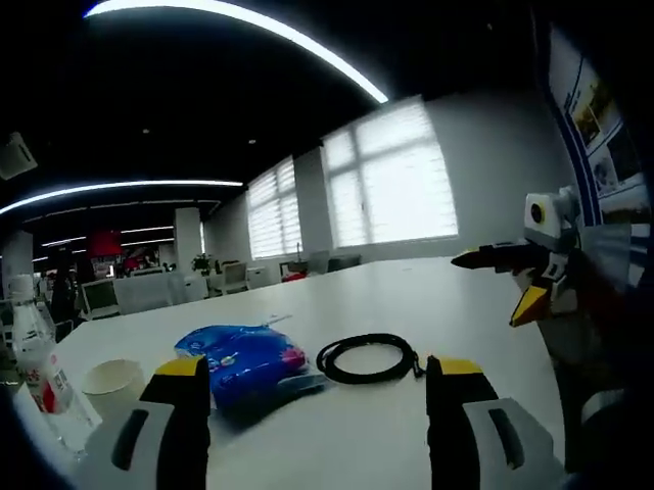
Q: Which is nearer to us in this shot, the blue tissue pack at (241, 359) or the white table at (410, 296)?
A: blue tissue pack
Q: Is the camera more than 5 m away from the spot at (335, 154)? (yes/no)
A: no
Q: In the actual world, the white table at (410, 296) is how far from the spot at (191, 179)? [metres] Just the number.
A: 4.27
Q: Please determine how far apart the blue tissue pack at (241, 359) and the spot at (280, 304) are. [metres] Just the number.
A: 0.53
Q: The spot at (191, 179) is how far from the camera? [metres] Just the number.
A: 3.39
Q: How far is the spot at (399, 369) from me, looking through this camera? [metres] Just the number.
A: 0.24
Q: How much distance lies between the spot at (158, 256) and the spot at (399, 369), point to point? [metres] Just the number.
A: 6.27
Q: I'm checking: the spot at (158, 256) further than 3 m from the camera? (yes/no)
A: yes
